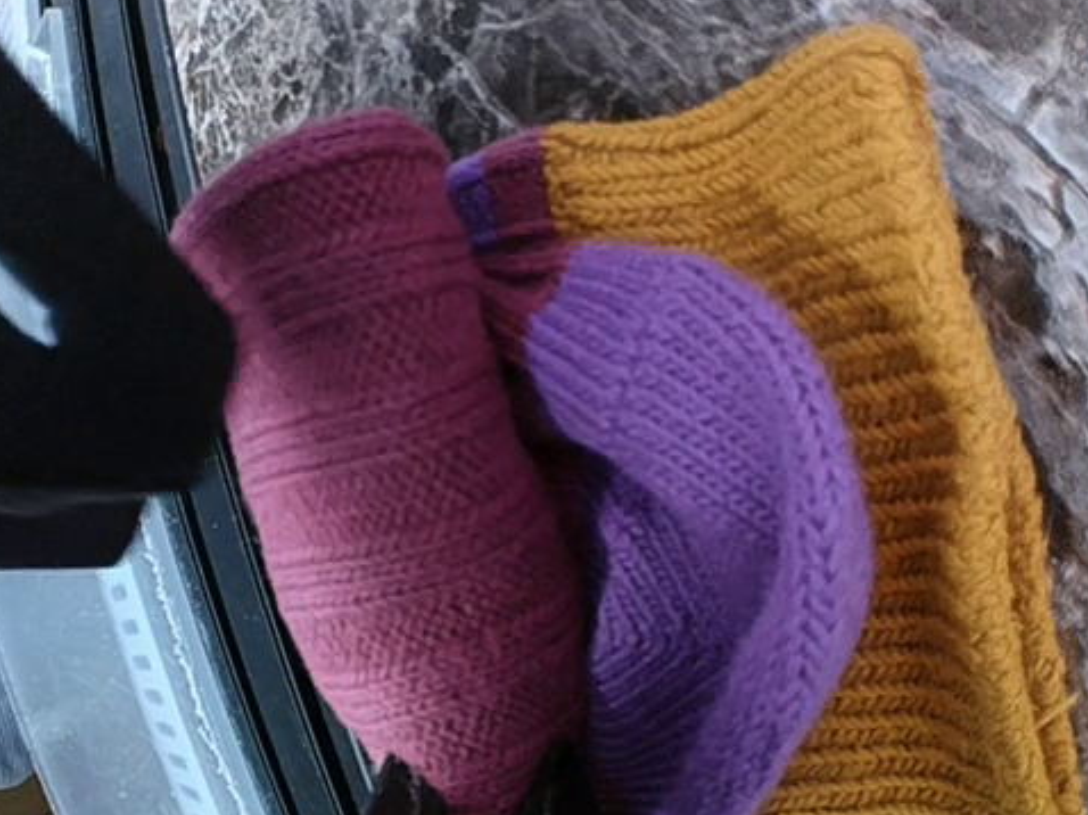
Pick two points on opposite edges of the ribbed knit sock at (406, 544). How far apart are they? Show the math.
True size ≈ 2.9 cm
Edges: (274, 586), (550, 499)
Apparent size = sqrt((550 - 274)^2 + (586 - 499)^2) = 289 px
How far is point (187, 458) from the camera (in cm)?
5.7
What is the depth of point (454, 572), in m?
0.07
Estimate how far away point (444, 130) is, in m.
0.09
